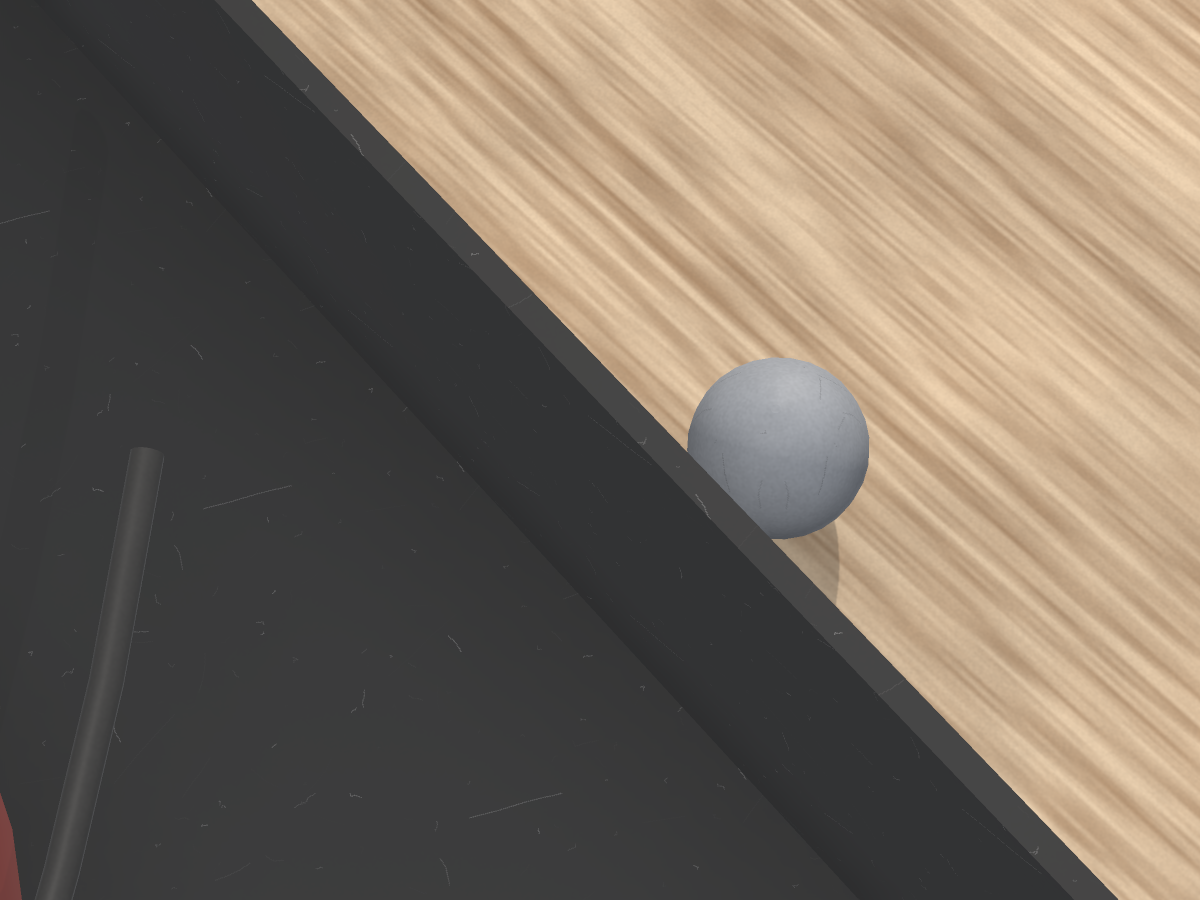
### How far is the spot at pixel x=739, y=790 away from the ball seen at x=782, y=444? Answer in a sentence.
Measured in 3D, the distance from the spot at pixel x=739, y=790 to the ball seen at x=782, y=444 is 6.4 cm.

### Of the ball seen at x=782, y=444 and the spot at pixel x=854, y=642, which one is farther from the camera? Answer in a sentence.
Of the spot at pixel x=854, y=642 and the ball seen at x=782, y=444, the one with the larger depth is the ball seen at x=782, y=444.

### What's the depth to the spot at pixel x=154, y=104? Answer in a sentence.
Relative to the camera, the spot at pixel x=154, y=104 sits at a depth of 56.2 cm.

